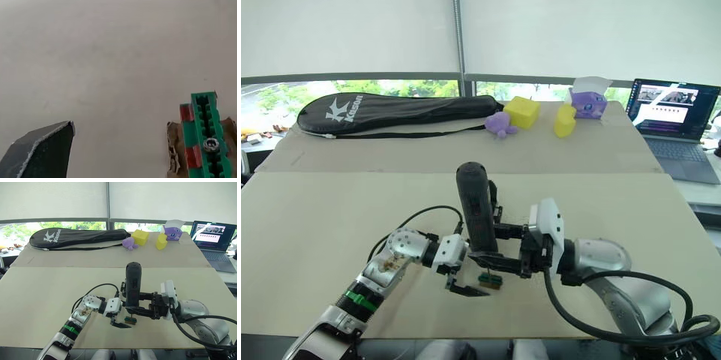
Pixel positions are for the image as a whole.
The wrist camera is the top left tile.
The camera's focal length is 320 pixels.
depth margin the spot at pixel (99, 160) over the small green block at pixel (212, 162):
2.0cm
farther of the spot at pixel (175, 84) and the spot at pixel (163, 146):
the spot at pixel (175, 84)
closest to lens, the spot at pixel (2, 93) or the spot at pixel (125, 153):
the spot at pixel (125, 153)
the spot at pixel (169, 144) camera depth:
11.7cm
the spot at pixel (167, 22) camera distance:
17.9cm
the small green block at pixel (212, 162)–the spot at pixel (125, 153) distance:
3.4cm
